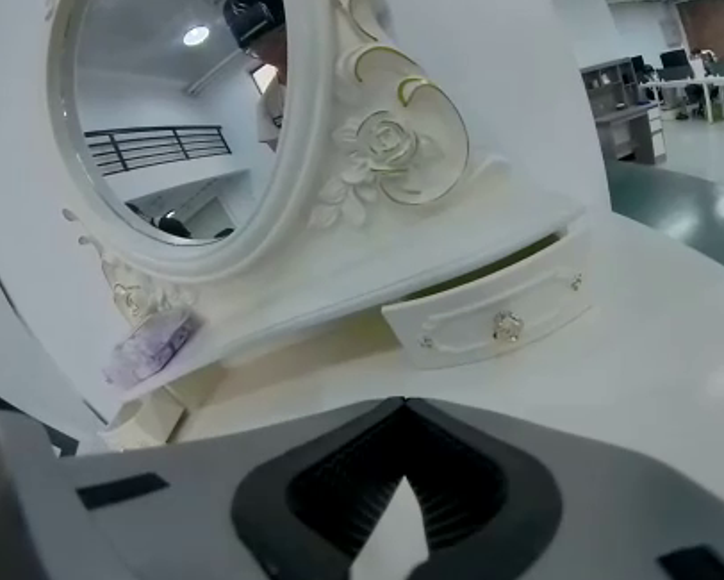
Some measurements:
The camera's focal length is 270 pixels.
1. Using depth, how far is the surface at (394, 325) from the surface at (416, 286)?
About 1.6 inches.
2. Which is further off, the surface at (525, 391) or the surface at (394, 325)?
The surface at (394, 325).
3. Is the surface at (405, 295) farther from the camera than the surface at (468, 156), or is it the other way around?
The surface at (468, 156).
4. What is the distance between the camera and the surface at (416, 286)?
About 7.8 inches.
